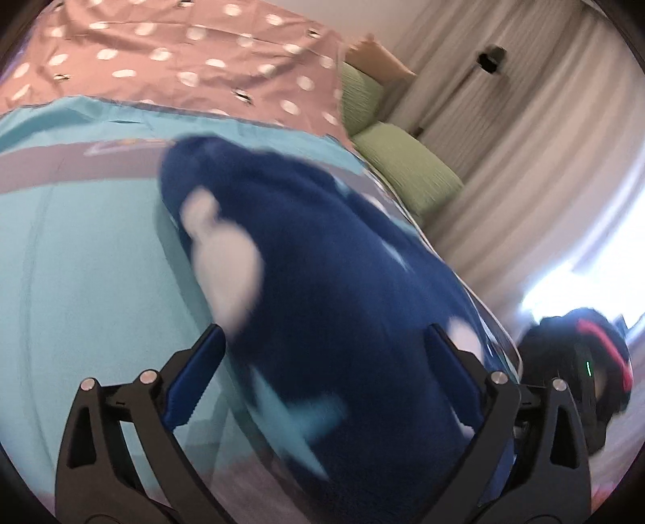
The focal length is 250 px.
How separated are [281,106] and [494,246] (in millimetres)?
1118

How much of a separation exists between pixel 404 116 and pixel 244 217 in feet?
4.828

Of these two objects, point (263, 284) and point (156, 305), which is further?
point (156, 305)

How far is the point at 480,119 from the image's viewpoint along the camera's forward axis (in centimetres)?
91.1

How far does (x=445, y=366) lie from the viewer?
3.38 inches

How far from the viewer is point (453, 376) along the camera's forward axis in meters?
0.079

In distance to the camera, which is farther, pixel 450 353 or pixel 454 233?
pixel 454 233

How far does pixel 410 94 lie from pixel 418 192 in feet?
2.388

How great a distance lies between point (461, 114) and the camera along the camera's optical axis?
98.1 cm

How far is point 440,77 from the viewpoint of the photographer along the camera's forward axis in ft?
3.361

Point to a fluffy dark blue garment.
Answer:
(323, 250)

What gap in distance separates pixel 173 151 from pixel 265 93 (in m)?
0.741

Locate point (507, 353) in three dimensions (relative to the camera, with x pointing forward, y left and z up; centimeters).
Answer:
(52.6, -52.6, -28.0)

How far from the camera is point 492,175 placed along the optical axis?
952 millimetres

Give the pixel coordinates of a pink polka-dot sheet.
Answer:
[182, 61]

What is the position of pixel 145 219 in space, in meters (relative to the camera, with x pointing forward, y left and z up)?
(0.165, 0.147, 0.030)

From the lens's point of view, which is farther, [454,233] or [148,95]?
[454,233]

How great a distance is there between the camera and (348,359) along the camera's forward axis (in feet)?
0.303

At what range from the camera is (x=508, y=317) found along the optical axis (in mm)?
967
